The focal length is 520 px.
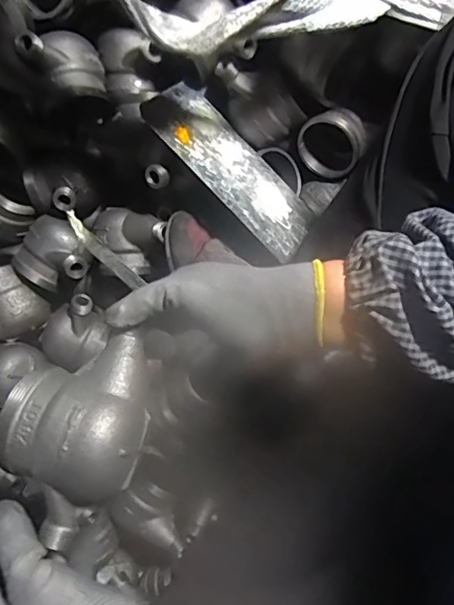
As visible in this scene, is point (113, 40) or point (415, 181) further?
point (113, 40)

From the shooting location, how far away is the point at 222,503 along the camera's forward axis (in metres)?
0.642

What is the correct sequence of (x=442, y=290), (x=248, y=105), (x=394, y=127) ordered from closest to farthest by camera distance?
(x=442, y=290), (x=394, y=127), (x=248, y=105)

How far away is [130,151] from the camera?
62.1cm

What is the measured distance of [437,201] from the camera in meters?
0.431

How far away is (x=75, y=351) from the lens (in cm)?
67.3

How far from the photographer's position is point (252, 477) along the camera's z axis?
650 mm

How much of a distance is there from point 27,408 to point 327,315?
20.2 cm

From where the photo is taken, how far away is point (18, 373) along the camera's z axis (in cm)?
63.3

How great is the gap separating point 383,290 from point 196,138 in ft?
1.104

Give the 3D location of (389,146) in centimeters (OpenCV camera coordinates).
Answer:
(13.7, -12.9, 43.8)

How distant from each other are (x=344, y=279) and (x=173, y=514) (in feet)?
1.412

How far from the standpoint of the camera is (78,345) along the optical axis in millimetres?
668

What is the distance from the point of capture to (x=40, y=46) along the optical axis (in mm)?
567

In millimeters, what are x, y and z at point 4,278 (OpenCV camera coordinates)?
(-264, -26, 651)

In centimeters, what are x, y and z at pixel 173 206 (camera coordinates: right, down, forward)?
(-6.2, -11.3, 64.0)

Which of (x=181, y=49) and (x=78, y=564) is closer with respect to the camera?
(x=181, y=49)

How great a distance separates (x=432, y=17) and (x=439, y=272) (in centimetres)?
29.1

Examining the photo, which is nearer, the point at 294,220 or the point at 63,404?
the point at 63,404

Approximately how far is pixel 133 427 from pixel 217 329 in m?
0.085

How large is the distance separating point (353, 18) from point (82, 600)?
0.505 meters

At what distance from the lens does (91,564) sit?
0.624 meters

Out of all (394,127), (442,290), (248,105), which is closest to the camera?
(442,290)
